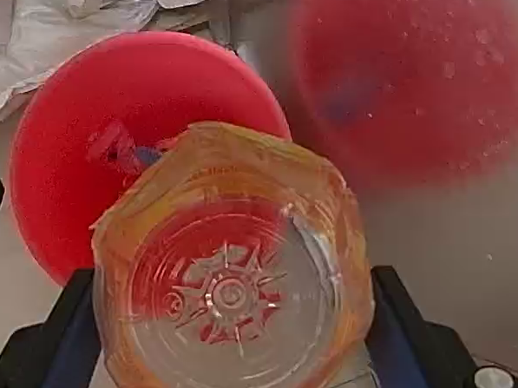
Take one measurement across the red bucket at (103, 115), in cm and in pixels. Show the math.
Real size ≈ 21.0 cm
Opposite edges: (12, 206), (240, 59)
Size in pixels = √((240 - 12)² + (206 - 59)²) = 271 px
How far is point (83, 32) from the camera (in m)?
0.520
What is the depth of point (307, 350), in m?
0.091
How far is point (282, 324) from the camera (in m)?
0.093
